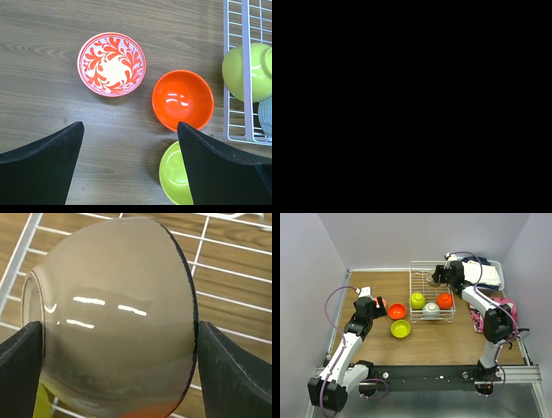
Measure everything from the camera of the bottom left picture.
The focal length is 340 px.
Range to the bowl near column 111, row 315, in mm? 141
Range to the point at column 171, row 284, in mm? 145
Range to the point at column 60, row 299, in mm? 147
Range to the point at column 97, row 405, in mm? 161
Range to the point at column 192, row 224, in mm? 369
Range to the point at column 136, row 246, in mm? 152
